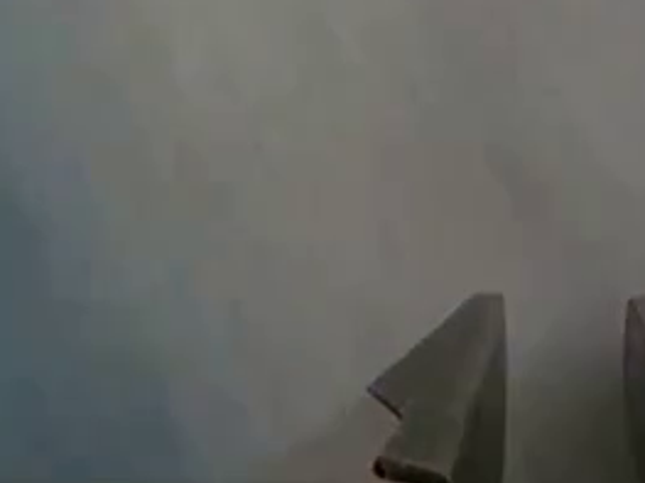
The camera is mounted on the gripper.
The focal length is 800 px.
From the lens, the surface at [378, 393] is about 7.6 centimetres away.
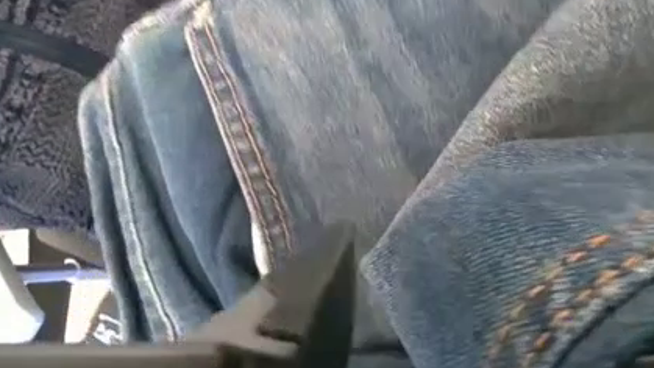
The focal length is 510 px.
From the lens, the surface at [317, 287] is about 8.3 centimetres away.
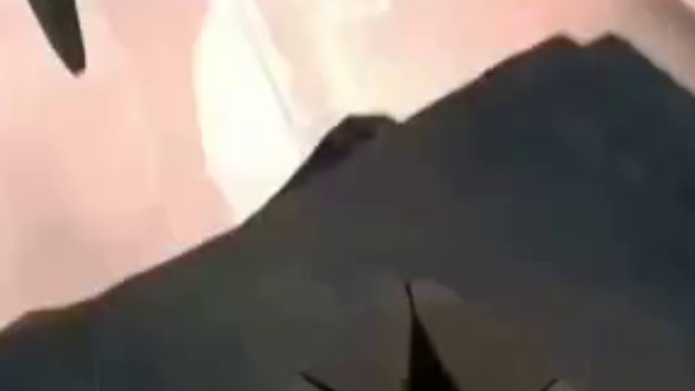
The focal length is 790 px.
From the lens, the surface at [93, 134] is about 35.3 centimetres away.
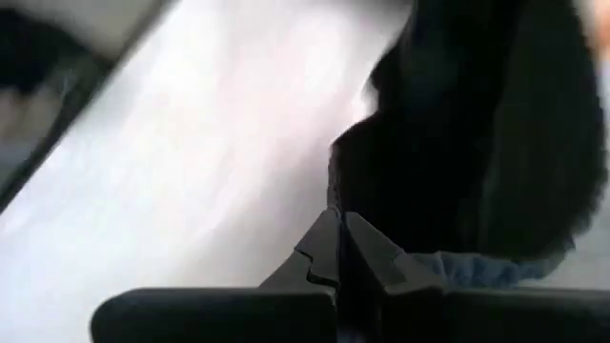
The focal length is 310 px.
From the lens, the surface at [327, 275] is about 6.3 centimetres away.
